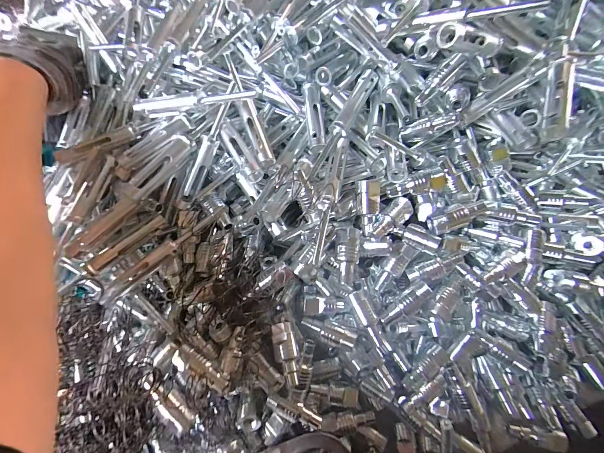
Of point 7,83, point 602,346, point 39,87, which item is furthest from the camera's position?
point 602,346

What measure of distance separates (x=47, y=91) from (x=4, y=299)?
22.0 cm

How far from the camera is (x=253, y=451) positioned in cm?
26.2

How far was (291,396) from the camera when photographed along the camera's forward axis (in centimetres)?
26.4

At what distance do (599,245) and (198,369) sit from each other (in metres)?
0.38

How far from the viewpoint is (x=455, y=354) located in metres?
0.29

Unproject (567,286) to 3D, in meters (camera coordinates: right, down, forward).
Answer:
(0.262, 0.059, 0.289)

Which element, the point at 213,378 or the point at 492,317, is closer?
the point at 213,378

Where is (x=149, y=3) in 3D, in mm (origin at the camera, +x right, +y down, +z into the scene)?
(-184, -270, 354)

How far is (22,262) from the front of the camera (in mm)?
170

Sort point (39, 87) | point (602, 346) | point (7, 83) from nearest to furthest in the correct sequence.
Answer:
point (7, 83), point (39, 87), point (602, 346)

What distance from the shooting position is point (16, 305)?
15.8 cm

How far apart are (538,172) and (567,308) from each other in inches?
5.69

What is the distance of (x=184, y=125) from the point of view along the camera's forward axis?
282 millimetres

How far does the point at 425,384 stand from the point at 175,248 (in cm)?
26.6

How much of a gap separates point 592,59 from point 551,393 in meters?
0.33

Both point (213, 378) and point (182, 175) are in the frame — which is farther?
point (182, 175)

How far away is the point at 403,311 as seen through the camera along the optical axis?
0.858 ft

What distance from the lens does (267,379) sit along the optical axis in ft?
0.82

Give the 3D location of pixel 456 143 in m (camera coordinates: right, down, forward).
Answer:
(0.150, -0.081, 0.285)

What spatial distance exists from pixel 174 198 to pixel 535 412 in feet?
1.39

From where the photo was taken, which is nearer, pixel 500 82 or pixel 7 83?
pixel 7 83

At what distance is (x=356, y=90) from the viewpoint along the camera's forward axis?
0.30 m
